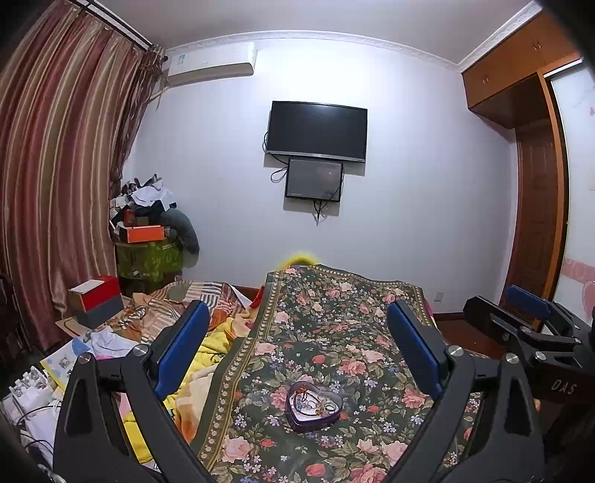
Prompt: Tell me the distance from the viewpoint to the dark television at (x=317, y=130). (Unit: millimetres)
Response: about 1536 millimetres

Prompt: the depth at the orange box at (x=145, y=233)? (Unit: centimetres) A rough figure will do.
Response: about 129 centimetres

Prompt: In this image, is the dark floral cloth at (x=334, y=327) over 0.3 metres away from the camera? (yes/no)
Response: yes

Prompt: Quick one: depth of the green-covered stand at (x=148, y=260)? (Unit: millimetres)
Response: about 1331 millimetres

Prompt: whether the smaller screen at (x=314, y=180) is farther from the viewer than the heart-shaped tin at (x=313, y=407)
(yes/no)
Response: yes

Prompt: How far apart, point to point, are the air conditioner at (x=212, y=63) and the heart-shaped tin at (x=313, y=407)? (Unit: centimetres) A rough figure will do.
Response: about 222 centimetres

